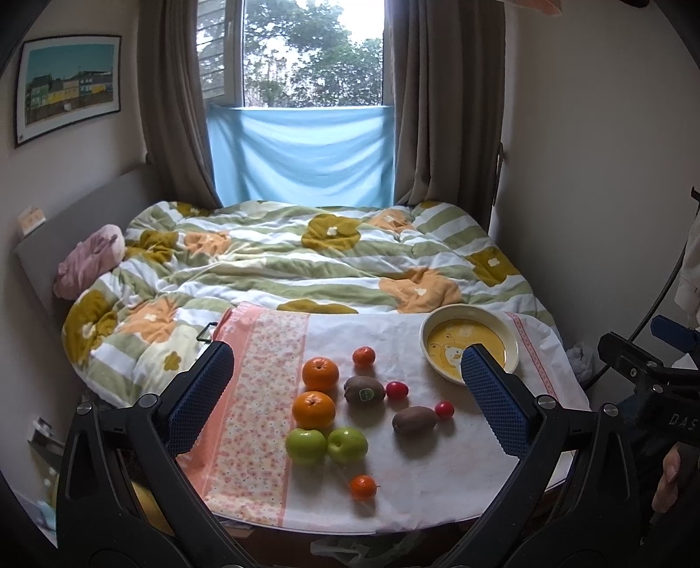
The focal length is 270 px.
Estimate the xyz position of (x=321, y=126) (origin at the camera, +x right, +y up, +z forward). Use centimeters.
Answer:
(-16.0, 82.5, 142.4)

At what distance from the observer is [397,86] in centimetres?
112.1

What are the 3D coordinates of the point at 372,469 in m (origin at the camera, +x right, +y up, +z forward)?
(0.032, -0.273, 0.285)

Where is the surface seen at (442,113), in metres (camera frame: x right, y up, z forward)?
(0.462, 0.757, 1.112)

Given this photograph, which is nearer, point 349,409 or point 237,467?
point 237,467

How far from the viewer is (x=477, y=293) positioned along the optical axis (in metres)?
0.857

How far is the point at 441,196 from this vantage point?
1335 millimetres

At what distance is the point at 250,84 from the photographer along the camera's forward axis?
1.270 metres

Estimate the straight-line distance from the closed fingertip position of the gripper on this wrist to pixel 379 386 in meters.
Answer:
0.285

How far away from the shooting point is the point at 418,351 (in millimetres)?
465

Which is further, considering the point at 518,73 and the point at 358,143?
the point at 358,143

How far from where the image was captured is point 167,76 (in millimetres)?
953

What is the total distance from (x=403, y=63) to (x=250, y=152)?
102.6cm

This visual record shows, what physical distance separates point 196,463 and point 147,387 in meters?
0.455

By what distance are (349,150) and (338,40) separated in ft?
2.343

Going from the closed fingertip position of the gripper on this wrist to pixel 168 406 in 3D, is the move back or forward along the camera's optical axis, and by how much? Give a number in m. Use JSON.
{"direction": "back", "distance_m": 0.068}

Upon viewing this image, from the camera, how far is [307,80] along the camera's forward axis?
129.0cm

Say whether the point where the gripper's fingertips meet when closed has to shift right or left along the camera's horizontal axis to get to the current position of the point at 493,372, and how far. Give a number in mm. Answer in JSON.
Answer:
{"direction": "right", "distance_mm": 55}

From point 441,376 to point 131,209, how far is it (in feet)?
5.097

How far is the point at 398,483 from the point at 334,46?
1820mm

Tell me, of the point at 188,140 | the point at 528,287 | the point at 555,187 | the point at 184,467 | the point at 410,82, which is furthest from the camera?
the point at 188,140

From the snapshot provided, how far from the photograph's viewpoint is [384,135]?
144.5cm

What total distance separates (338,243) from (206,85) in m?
1.375

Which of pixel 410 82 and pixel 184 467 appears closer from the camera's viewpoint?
pixel 184 467

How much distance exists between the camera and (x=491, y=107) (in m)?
1.137

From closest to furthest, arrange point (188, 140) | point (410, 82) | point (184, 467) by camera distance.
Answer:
point (184, 467) < point (410, 82) < point (188, 140)

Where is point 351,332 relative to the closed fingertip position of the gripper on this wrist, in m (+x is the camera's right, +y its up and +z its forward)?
(0.005, -0.091, 0.376)
